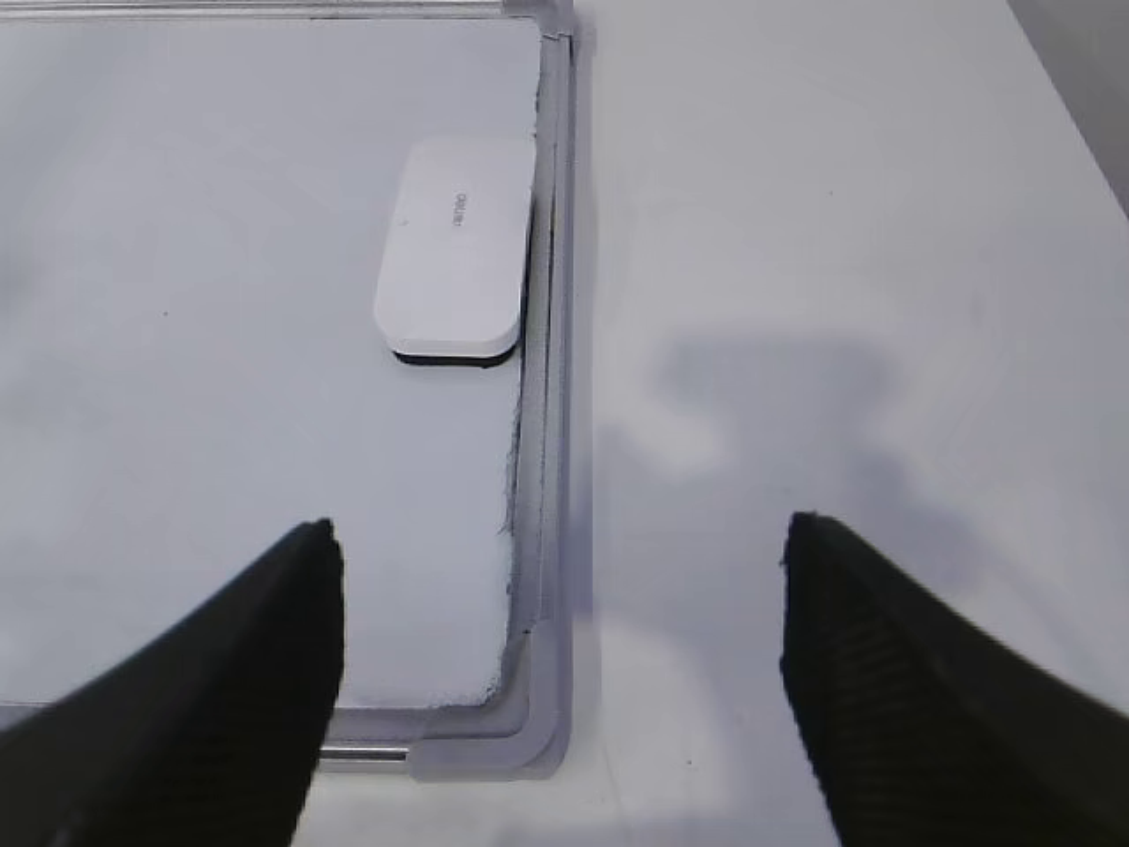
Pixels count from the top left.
> How wide is the white eraser, so I know how far to open the claw?
[A] 2.5 inches [B] 3.7 inches
[A]
